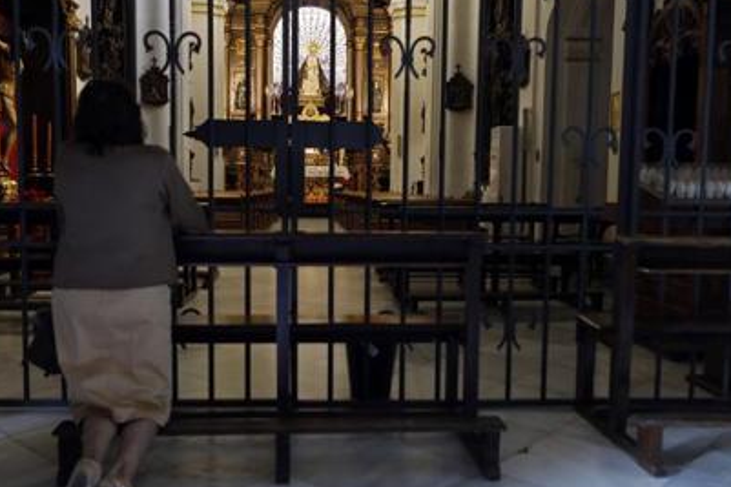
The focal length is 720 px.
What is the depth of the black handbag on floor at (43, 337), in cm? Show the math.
Opposite edges: (37, 309), (46, 376)
Actual size ≈ 23.4 cm
Apparent size = √((46 − 37)² + (376 − 309)²) = 68 px
Distance from the camera = focal length × actual size ÷ apparent size = 720 × 23.4 ÷ 68 = 247.8 cm
